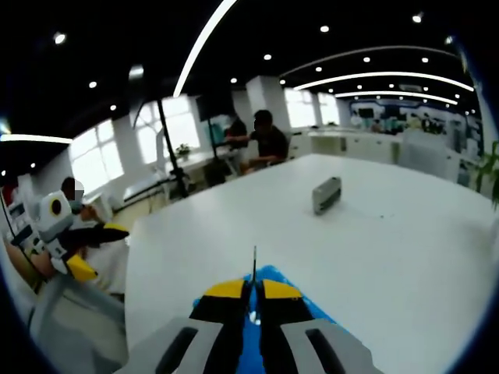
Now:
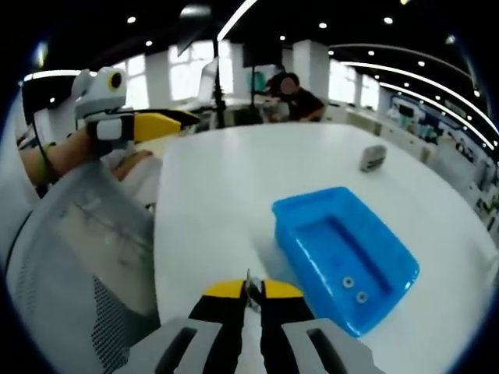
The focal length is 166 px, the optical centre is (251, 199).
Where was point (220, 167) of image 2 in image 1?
[173, 251]
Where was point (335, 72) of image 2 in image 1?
[291, 100]
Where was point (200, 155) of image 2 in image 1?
[159, 237]
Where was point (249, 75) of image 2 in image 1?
[207, 129]
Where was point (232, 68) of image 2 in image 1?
[194, 122]
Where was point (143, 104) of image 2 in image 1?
[118, 172]
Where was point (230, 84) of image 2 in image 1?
[195, 139]
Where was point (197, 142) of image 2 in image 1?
[158, 221]
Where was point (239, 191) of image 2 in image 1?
[187, 276]
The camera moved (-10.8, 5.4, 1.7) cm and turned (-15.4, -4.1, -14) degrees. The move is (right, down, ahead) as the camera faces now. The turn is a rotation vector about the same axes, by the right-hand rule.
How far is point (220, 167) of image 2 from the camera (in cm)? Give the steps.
Same point in image 1: (173, 251)
Lens distortion: too large to triangulate
Estimated depth ≈ 38.2 cm
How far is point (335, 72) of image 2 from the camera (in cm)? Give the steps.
Same point in image 1: (291, 100)
Lens distortion: too large to triangulate
Estimated depth ≈ 348.7 cm
